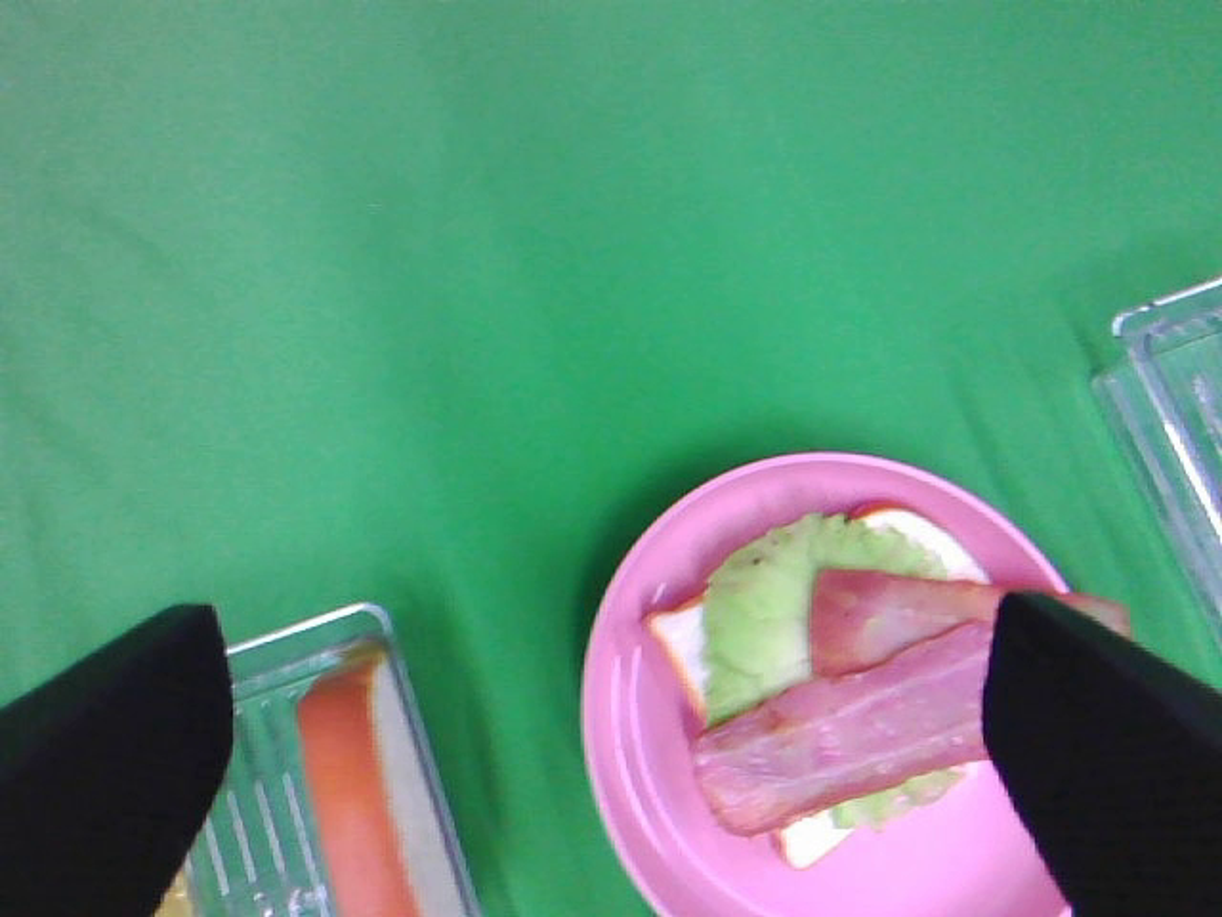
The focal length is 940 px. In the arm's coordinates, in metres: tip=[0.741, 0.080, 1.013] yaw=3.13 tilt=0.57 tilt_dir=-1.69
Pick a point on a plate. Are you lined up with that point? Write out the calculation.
Plate: at (961, 854)
Going straight down, the gripper lands at: (543, 628)
Offset right in the picture ≈ 0.170 m
Offset up in the picture ≈ -0.085 m
Picture right, in the arm's axes = (cos(yaw), sin(yaw)) = (cos(3.13), sin(3.13)) = (-1.000, 0.012)
Picture up, in the arm's axes = (-sin(yaw), cos(yaw)) = (-0.012, -1.000)
Move = offset right × picture right + offset up × picture up = 0.170 × (-1.000, 0.012) + (-0.085) × (-0.012, -1.000) = (-0.169, 0.087) m
Goal = tip + move = (0.741, 0.080) + (-0.169, 0.087) = (0.572, 0.167) m
Distance to move = √((-0.169)² + 0.087²) = 0.190 m
Lined up (within 0.02 m)? 0.190 ≥ 0.02, so no
